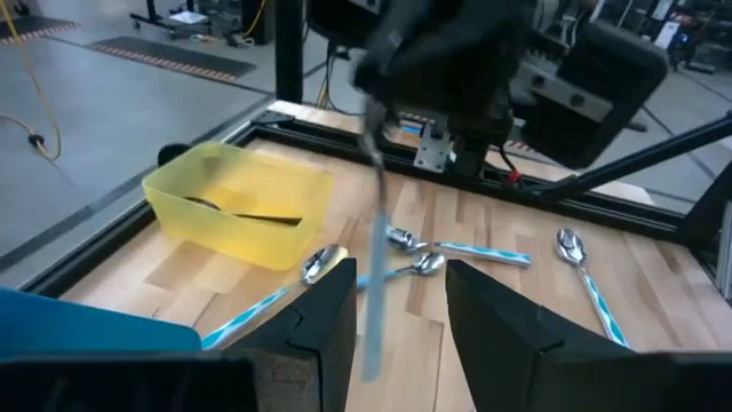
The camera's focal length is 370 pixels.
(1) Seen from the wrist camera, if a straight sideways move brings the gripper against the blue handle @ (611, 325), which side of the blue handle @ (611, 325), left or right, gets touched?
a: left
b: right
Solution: a
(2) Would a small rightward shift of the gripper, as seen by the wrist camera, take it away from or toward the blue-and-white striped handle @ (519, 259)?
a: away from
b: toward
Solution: b
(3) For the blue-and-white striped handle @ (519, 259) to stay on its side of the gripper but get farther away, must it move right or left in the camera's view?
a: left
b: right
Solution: b
